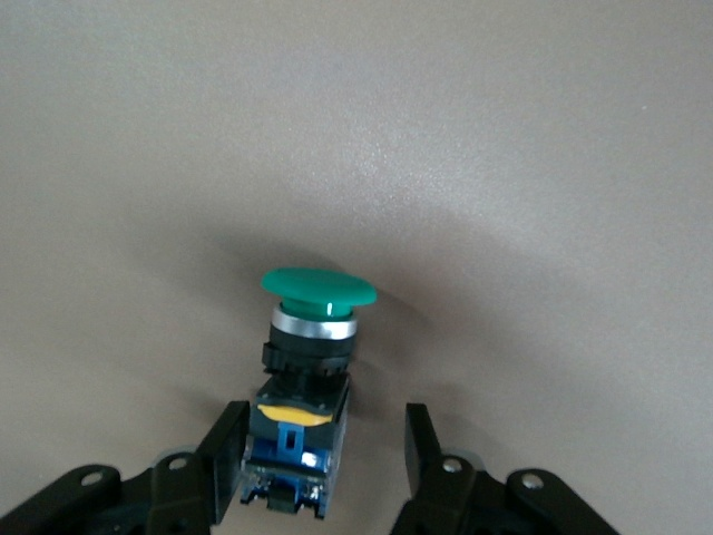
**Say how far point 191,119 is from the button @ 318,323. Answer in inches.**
3.7

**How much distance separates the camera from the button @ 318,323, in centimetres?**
13.9

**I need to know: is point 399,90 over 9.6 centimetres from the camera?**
yes

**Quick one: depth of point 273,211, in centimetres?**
16.6

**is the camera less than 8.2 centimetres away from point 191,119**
no

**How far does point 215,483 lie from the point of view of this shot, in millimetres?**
121

